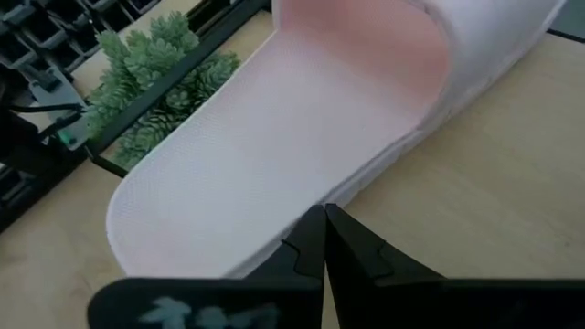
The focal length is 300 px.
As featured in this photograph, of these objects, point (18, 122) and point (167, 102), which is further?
point (18, 122)

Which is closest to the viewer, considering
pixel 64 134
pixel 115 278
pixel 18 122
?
pixel 115 278

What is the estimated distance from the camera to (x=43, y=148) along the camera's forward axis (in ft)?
1.179

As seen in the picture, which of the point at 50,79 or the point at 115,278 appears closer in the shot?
the point at 115,278

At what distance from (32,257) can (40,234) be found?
0.088 ft

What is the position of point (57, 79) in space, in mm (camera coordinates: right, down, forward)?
(-358, -132, 440)

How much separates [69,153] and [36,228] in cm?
9.9

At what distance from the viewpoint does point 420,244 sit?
222 mm

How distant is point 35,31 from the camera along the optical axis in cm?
152.6

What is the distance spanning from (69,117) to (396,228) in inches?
16.46

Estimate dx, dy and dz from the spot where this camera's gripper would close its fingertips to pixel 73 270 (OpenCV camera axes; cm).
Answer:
(-25.4, 9.6, 21.3)

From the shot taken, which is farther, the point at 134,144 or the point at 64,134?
the point at 64,134

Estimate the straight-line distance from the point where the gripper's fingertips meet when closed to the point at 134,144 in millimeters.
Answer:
191

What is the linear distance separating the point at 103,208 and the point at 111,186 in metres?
0.028

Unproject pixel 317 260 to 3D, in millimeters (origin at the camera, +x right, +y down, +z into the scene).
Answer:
(5, 21, 64)

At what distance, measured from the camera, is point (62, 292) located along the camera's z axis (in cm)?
31.3

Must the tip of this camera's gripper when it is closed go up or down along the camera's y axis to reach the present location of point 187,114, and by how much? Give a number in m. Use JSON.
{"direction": "up", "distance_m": 0.062}

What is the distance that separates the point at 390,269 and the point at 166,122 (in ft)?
0.732

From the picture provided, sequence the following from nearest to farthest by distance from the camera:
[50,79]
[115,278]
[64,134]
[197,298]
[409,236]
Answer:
[197,298], [409,236], [115,278], [64,134], [50,79]

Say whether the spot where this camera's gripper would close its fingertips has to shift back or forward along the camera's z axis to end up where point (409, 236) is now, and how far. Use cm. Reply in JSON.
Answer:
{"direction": "forward", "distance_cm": 11.7}

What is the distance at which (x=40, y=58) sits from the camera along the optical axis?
158.3cm

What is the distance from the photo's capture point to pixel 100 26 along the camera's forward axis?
167.4cm

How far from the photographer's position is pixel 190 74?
9.60 inches

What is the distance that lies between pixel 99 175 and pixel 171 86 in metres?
0.217

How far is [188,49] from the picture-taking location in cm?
26.0

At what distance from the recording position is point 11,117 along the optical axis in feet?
1.102

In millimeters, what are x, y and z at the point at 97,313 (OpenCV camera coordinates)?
(-24, 18, 36)
